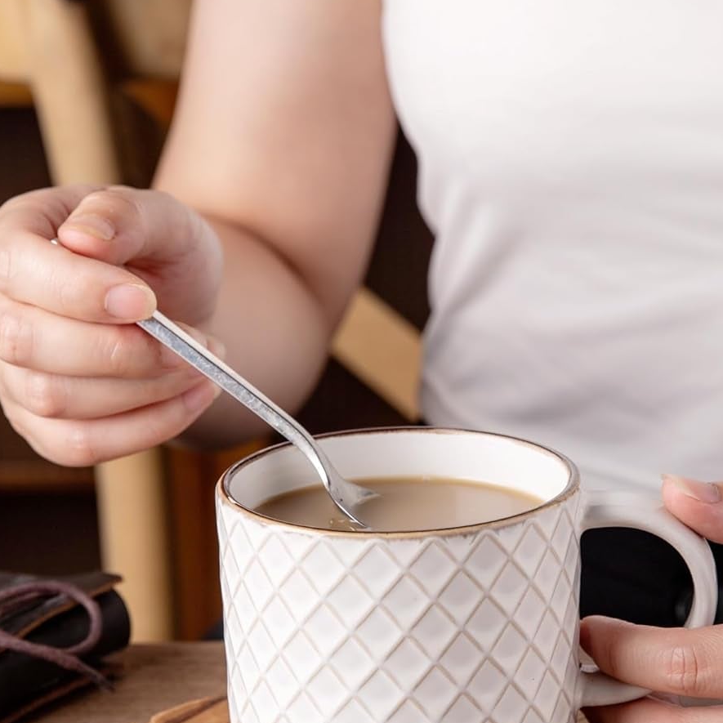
I need to know which is nearer the camera, the wooden chair or the white ceramic mug.
=> The white ceramic mug
